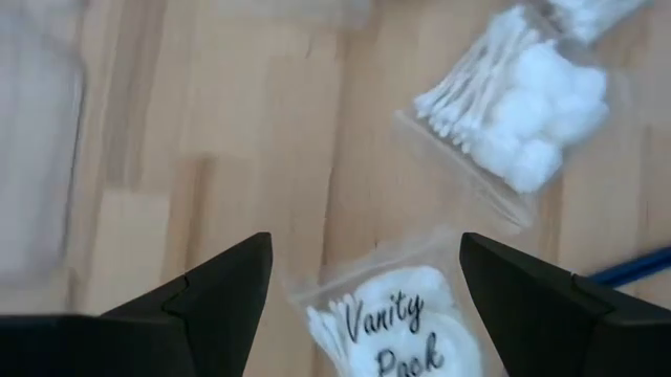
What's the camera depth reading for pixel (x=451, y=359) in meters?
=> It's roughly 0.163 m from the lens.
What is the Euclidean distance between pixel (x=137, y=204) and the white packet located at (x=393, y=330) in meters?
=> Approximately 0.162 m.
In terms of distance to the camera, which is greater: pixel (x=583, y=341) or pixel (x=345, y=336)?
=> It would be pixel (x=345, y=336).
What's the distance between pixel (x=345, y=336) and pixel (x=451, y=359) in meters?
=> Roughly 0.053 m in a straight line.
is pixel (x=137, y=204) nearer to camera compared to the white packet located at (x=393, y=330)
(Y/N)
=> N
